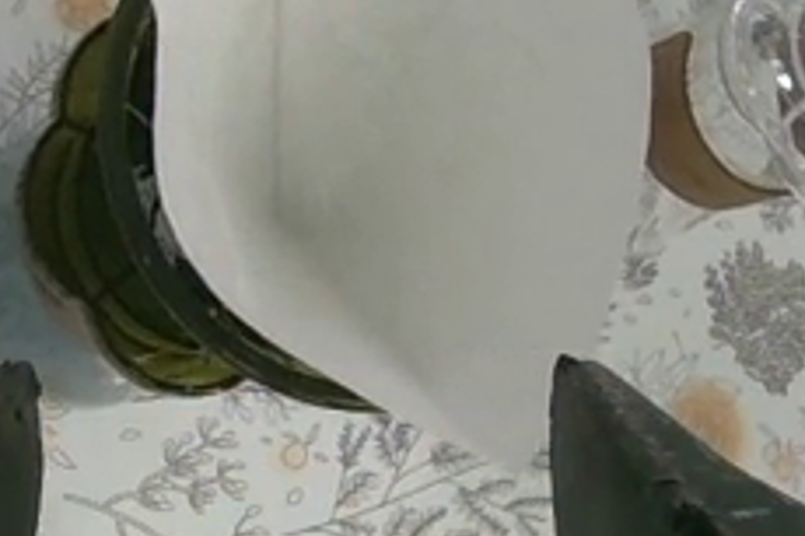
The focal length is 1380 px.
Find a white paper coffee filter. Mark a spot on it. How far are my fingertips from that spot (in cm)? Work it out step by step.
Where the fingertips would meet: pixel (289, 399), depth ~ 14.9 cm
White paper coffee filter: pixel (400, 36), depth ~ 23.4 cm
Ahead = object depth - fingertip depth = 23.4 - 14.9 = 8.5 cm
Right of the fingertips ~ 1.8 cm
Down from the fingertips ~ -5.0 cm
Distance = sqrt(ahead**2 + right**2 + down**2) = sqrt(8.5**2 + 1.8**2 + (-5.0)**2) = 10.0 cm
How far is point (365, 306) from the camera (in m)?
0.224
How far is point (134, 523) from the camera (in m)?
0.443
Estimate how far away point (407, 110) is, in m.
0.233
